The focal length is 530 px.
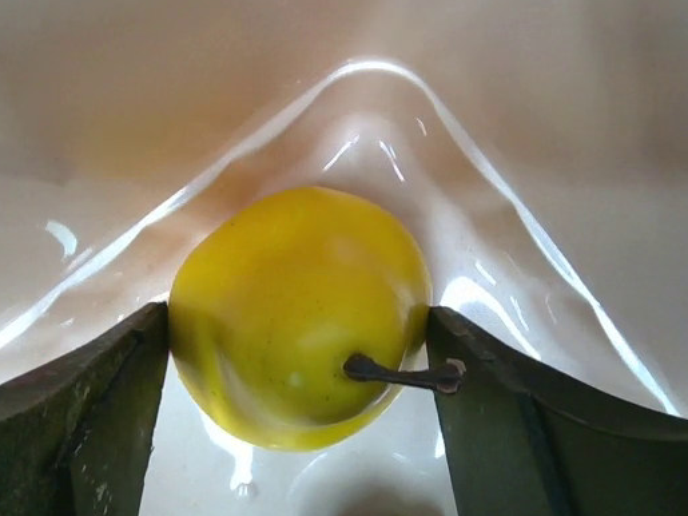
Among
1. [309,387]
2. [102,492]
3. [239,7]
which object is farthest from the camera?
[239,7]

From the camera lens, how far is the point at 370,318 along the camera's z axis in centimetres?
12.4

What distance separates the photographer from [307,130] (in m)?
0.182

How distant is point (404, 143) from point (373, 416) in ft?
0.302

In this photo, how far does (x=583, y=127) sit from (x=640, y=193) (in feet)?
0.099

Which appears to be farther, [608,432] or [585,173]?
[585,173]

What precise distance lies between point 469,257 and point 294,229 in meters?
0.080

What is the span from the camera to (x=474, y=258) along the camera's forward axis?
186 mm

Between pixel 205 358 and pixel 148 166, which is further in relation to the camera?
pixel 148 166

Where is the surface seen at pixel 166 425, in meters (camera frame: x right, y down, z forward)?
(-0.065, 0.061, 0.188)

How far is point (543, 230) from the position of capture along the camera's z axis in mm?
186

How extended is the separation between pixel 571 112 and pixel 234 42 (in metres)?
0.119

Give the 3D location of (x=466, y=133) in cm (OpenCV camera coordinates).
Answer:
(4.2, -4.3, 18.3)

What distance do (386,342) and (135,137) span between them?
0.119 m

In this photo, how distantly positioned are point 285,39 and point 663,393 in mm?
182

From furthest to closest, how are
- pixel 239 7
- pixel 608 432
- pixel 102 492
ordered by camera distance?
1. pixel 239 7
2. pixel 102 492
3. pixel 608 432

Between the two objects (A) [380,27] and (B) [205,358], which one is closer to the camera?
(B) [205,358]

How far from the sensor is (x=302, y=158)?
0.600 feet

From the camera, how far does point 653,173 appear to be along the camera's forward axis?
7.26 inches

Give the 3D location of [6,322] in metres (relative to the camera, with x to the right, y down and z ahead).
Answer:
(-0.125, 0.024, 0.187)

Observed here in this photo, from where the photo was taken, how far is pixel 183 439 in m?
0.189

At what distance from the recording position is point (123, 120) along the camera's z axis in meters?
0.181

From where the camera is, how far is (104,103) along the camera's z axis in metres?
0.181
